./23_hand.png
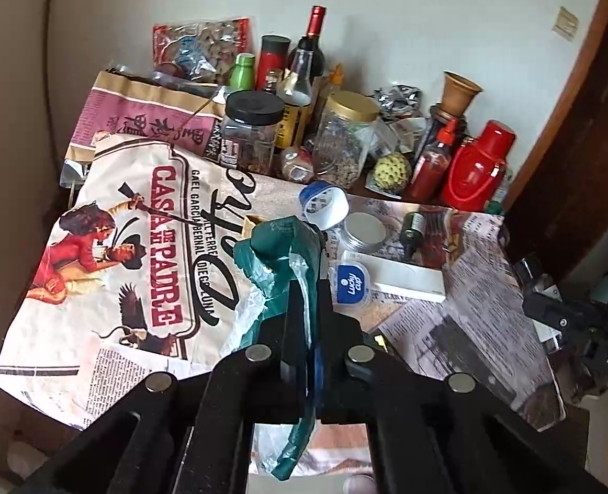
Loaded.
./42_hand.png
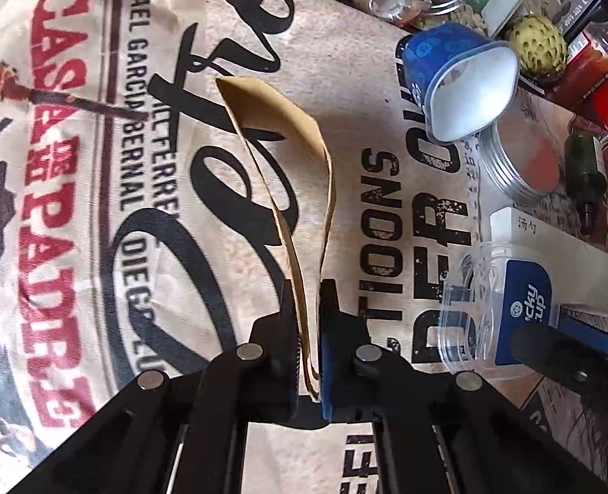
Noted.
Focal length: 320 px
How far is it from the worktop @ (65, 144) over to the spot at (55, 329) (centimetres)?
9.3
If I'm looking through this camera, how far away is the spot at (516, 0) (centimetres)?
16.4
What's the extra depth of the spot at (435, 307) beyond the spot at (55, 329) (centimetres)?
3.9
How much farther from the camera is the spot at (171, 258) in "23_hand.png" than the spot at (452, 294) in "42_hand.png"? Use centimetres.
24.1
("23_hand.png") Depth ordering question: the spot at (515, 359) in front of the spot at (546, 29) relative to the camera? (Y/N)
Y
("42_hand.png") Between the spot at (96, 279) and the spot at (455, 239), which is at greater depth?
spot at (455, 239)
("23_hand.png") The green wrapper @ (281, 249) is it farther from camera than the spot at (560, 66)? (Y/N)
N
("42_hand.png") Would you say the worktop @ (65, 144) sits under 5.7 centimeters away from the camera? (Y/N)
N
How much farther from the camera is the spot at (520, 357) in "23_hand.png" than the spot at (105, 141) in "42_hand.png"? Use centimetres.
24.4
